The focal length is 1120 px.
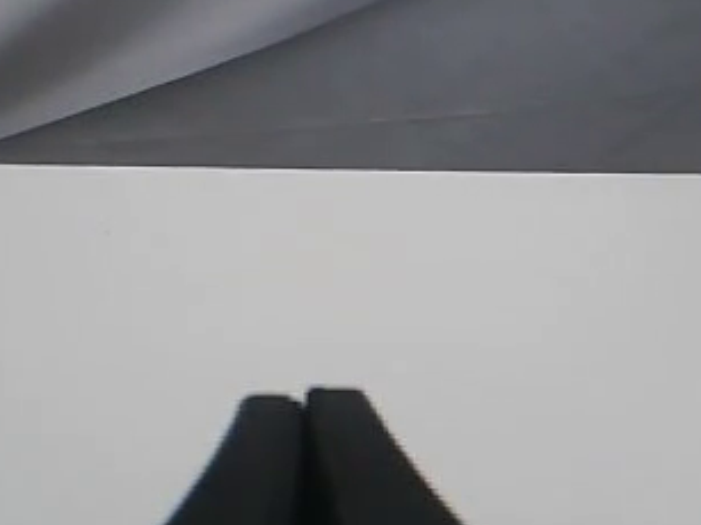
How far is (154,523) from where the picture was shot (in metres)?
0.409

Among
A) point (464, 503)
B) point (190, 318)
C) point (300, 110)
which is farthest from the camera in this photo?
point (300, 110)

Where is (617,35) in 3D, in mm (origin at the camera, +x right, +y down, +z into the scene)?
(299, -256, 1275)

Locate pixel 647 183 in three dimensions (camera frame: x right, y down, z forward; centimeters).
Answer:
(18.1, -4.9, 69.9)

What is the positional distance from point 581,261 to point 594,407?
0.436 feet

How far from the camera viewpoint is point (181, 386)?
0.486 meters

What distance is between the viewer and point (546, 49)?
4.154ft

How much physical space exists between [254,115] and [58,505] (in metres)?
0.852

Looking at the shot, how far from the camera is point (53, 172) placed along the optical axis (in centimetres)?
67.9

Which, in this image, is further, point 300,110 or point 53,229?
point 300,110

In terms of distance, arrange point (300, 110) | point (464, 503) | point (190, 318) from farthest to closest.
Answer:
point (300, 110) > point (190, 318) > point (464, 503)

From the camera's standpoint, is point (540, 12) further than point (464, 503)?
Yes

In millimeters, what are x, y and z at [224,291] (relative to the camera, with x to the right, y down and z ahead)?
(-63, 14, 561)

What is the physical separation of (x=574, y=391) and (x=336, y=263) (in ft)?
0.492

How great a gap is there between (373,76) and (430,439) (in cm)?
82.6

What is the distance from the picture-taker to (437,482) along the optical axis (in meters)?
0.439

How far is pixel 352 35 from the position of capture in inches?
47.79

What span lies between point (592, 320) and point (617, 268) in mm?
59

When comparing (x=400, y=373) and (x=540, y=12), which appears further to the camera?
(x=540, y=12)

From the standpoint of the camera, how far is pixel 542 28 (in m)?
1.255

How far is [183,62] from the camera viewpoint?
3.880 feet

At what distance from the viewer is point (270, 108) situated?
4.039 ft

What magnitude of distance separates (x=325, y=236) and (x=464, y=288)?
0.295 ft
